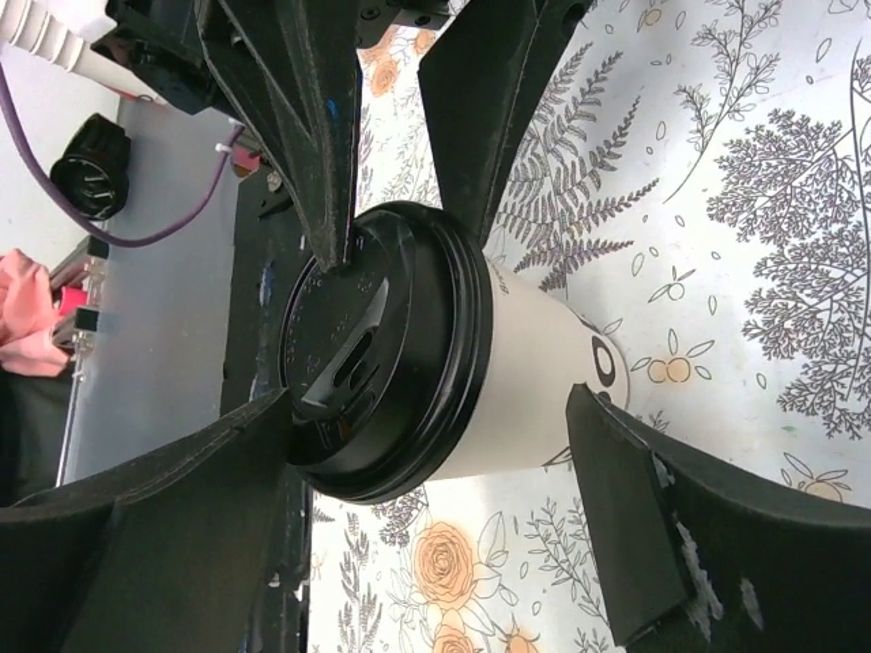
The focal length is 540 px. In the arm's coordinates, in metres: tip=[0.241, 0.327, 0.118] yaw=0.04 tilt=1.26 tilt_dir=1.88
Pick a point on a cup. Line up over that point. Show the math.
Cup: pixel (531, 382)
Where the gripper would land: (431, 401)
Error right in the image ≈ 0.019 m
Error up in the image ≈ 0.006 m
Image right, in the arm's axes = (cos(yaw), sin(yaw)) = (cos(0.04), sin(0.04)) = (0.999, 0.040)
Image up, in the arm's axes = (-sin(yaw), cos(yaw)) = (-0.040, 0.999)
Move = error right * image right + error up * image up = 0.019 * (0.999, 0.040) + 0.006 * (-0.040, 0.999) = (0.019, 0.007) m
Goal = tip + move = (0.241, 0.327) + (0.019, 0.007) = (0.260, 0.334) m
Distance to move = sqrt(0.019^2 + 0.007^2) = 0.02025 m
Lined up before the move (within 0.02 m)? 0.02025 >= 0.02, so no
